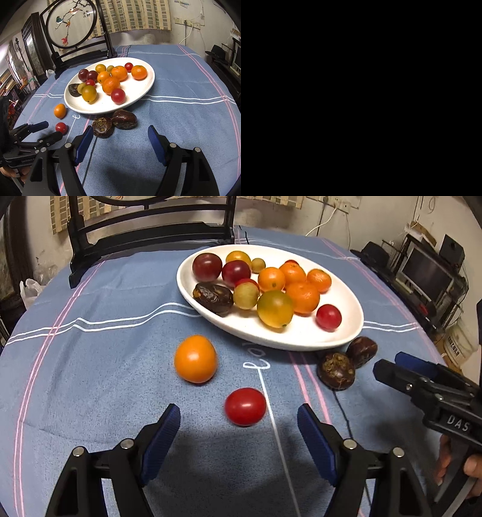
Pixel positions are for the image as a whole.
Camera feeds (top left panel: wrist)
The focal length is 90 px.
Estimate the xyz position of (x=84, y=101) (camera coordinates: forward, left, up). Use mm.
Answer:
(229, 94, 4)

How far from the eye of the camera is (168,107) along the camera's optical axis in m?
0.176

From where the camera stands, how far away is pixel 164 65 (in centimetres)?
29.5

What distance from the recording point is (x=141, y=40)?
86.6 centimetres

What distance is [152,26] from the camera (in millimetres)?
590

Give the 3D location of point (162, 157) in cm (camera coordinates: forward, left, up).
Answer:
(6.6, -3.7, -4.9)

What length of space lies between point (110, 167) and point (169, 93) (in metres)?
0.200

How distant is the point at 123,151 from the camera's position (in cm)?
13.5

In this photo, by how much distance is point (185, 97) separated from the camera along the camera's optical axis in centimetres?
18.1

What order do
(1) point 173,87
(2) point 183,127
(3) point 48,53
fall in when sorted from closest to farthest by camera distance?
(2) point 183,127 → (1) point 173,87 → (3) point 48,53

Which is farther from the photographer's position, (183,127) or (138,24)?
(138,24)

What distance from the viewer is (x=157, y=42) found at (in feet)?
2.712

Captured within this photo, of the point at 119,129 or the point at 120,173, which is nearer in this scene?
the point at 120,173

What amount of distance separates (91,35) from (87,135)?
1007 millimetres

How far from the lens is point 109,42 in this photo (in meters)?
0.342

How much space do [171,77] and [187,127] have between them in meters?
0.165

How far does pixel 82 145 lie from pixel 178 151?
0.297 ft
